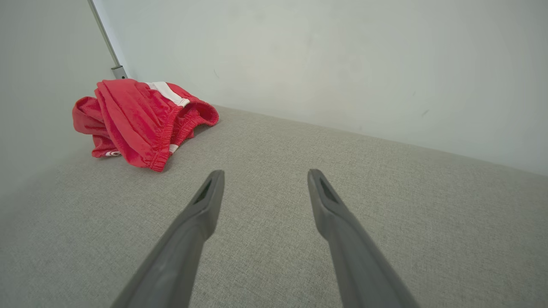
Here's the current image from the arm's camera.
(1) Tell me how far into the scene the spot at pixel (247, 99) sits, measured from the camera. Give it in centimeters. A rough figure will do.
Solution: Depth: 63 centimeters.
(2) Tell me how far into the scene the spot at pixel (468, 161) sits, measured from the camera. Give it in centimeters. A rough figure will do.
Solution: Depth: 29 centimeters.
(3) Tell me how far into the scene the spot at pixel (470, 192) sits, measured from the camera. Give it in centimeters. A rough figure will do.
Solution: Depth: 23 centimeters.
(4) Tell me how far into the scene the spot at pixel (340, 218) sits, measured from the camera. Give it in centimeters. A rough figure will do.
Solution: Depth: 8 centimeters.
